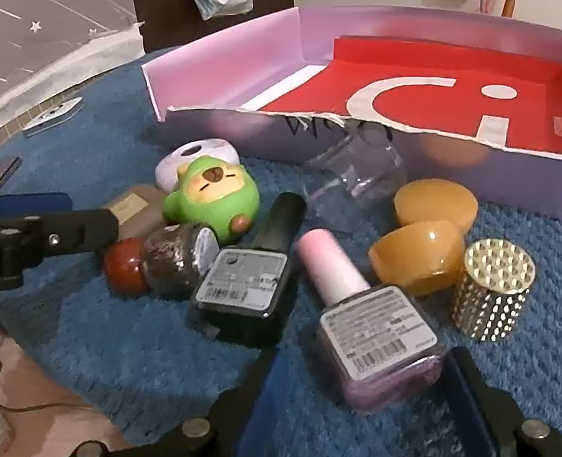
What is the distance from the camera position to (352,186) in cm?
15.9

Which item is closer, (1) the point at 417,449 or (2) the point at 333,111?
(1) the point at 417,449

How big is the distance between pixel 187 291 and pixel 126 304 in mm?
39

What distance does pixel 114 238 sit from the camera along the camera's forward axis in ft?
0.57

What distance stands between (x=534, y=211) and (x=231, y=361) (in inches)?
6.26

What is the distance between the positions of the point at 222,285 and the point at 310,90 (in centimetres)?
24.7

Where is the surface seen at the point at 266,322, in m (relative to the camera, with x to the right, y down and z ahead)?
(-0.006, 0.032, 0.128)

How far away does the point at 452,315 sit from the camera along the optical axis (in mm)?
129

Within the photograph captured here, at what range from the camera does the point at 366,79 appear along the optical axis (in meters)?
0.34

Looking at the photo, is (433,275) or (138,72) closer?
(433,275)

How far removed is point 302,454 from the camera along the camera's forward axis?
0.10 metres

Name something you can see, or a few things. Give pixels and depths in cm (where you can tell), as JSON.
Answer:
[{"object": "gold studded cap", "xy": [494, 290], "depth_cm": 10.3}, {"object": "box", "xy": [487, 181], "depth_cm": 16.4}, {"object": "black nail polish bottle", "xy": [251, 287], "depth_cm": 13.6}, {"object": "purple nail polish bottle", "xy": [376, 343], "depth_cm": 10.8}, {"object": "clear glass", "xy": [356, 174]}]

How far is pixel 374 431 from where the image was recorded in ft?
0.34

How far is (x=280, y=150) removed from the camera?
0.737 feet

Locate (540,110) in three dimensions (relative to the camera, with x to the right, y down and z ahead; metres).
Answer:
(0.203, -0.102, 0.247)

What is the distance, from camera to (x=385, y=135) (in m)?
0.17

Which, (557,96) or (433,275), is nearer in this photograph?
(433,275)

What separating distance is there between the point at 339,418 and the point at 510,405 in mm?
56
